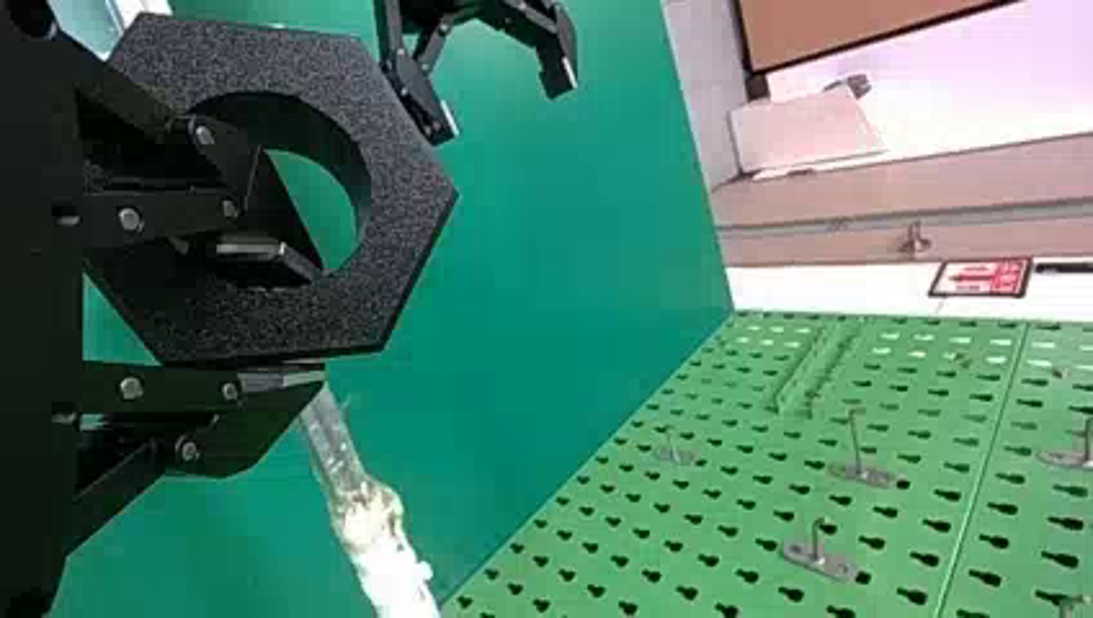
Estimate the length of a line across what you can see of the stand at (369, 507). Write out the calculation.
Physical size ≈ 4.3 cm
Edge pixels: (331, 526), (398, 494)
Size in the image = √((398 - 331)² + (526 - 494)²) = 74 px
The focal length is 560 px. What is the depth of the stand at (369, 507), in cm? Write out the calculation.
Distance = focal length · physical size / size in the image = 560 · 4.3 / 74 = 32.5 cm
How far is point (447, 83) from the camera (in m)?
0.74
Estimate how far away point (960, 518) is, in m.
0.60
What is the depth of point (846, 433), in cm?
76.8
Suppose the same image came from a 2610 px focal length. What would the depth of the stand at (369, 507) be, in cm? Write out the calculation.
Distance = focal length · physical size / size in the image = 2610 · 4.3 / 74 = 151.7 cm
